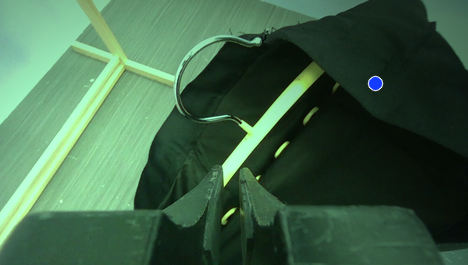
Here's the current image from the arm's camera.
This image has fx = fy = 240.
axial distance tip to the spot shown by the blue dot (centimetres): 3.5
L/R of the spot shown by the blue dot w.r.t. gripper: right
